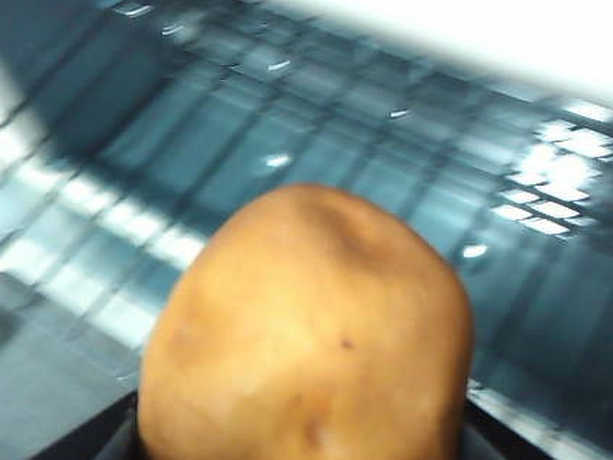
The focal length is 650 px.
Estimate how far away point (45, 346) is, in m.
0.292
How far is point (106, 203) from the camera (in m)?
0.270
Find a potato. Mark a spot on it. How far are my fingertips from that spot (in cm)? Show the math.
Where the fingertips would meet: at (300, 407), depth ≈ 13.4 cm
Potato: at (307, 362), depth ≈ 9.0 cm
Ahead = object depth − fingertip depth = 9.0 − 13.4 = -4.4 cm
Right of the fingertips ≈ 0.1 cm
Down from the fingertips ≈ -1.5 cm
Straight-line distance = √(ahead² + right² + down²) = √((-4.4)² + 0.1² + (-1.5)²) = 4.6 cm
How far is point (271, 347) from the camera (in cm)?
9.1
